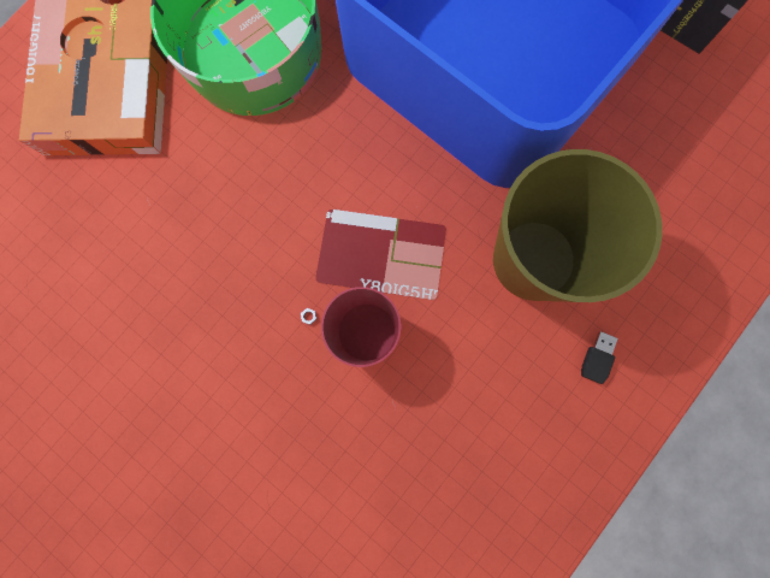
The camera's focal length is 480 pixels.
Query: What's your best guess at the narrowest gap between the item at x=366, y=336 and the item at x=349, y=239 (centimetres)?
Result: 1.0cm
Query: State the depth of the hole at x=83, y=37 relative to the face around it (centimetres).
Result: 0.5cm
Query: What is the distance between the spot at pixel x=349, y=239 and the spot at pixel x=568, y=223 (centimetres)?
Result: 14.9cm
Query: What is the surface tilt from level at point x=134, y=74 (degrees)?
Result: 0°
